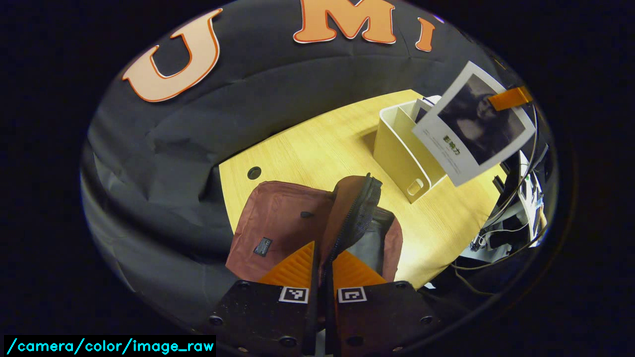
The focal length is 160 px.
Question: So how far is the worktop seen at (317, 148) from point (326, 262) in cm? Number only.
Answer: 51.0

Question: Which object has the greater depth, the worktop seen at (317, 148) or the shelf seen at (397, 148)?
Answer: worktop

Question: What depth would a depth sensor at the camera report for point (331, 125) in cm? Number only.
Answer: 62.9

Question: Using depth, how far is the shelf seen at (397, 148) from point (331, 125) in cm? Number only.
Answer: 35.2

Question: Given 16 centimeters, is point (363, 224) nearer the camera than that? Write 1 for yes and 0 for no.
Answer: 1

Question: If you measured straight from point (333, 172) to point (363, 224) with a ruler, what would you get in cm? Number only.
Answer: 40.1

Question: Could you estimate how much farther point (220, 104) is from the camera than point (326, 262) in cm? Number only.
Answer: 25.0

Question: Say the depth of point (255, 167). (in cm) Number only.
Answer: 56.8

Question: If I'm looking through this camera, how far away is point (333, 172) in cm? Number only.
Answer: 51.2

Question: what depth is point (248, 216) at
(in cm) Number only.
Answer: 36.0

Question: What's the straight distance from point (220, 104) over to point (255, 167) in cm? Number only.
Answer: 29.6

